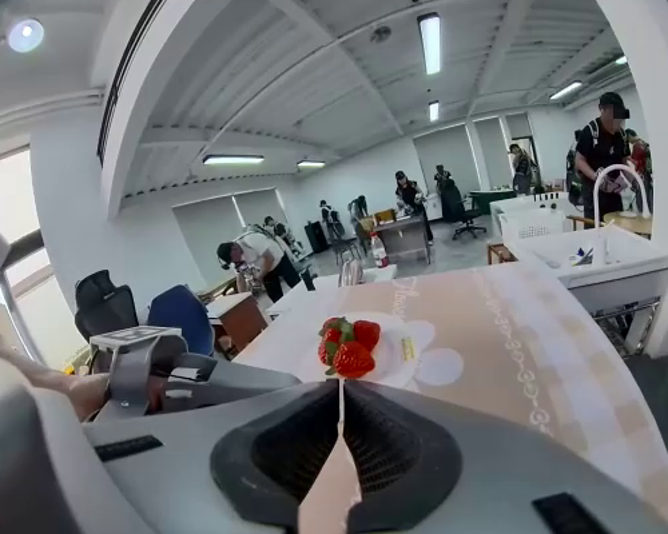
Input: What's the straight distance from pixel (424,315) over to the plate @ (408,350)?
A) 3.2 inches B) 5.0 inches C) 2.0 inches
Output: A
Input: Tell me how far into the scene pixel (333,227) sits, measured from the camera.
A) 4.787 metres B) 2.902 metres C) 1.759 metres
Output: A
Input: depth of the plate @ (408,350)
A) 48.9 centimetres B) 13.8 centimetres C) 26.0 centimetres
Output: C
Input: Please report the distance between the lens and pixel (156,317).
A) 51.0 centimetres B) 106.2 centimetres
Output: B
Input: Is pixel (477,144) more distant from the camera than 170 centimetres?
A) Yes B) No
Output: A
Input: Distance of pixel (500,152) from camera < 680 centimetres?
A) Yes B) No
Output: A
